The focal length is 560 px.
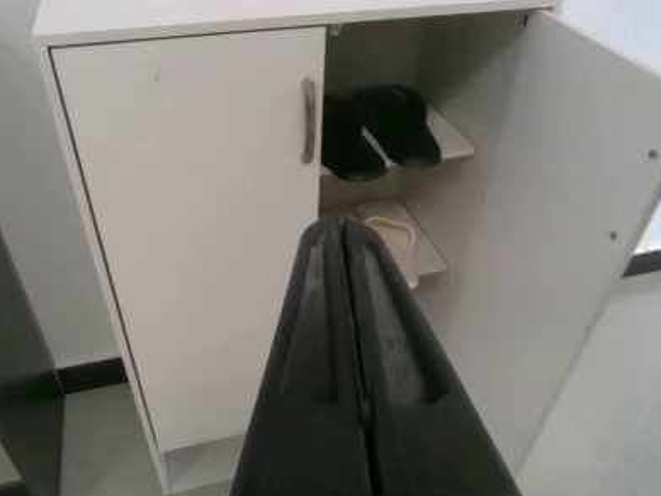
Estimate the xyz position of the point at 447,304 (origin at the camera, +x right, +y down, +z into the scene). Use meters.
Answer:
(0.185, 0.091, 0.919)

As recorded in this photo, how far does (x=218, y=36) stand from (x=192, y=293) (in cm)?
30.1

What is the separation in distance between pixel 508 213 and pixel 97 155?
19.22 inches

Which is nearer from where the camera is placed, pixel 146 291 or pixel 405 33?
pixel 146 291

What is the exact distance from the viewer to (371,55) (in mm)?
851

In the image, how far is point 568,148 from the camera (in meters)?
0.612

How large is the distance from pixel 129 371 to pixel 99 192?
27.1cm

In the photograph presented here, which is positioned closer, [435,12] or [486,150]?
[435,12]

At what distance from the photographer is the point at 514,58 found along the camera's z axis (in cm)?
64.4

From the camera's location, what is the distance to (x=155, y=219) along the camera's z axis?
1.916 feet

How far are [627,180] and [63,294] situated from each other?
84.6 centimetres

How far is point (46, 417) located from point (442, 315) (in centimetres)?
67.9

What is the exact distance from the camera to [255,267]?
672mm

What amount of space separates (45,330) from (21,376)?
0.534 ft

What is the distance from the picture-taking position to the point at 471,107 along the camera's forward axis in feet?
2.459

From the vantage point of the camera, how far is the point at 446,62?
0.792 metres

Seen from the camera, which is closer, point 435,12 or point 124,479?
point 435,12

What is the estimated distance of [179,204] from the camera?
0.581m

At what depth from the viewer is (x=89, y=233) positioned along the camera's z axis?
565 mm

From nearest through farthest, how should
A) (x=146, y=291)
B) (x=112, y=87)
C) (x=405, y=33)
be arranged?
1. (x=112, y=87)
2. (x=146, y=291)
3. (x=405, y=33)

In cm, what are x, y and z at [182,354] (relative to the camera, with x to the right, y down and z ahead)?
(-19.3, 13.8, 72.5)

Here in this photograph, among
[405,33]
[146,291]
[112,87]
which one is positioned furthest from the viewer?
[405,33]

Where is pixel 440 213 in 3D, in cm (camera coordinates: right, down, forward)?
(16.6, -5.3, 88.1)
